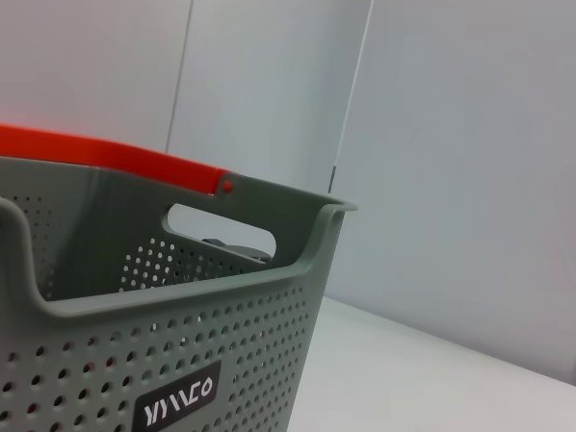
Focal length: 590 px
What's the distance to pixel 407,415 from the camera position (cm)?
about 54.4 centimeters

When you look at this picture and think about how far things are from the camera, which would you say is nearer, pixel 55,256 or pixel 162,367?
pixel 162,367

distance from camera to pixel 301,236 (cm)?
about 42.9 centimeters

please estimate depth for pixel 260,384
Use cm.
about 33.3 centimeters

Tell me the distance between pixel 253,116 and pixel 502,184. Use cm.
about 35.7 centimeters

How far does the camera sit from pixel 253,116 (cm)?
about 70.6 centimeters

How far is pixel 502,184 from me, looking through this camera (cm)?
about 81.2 centimeters

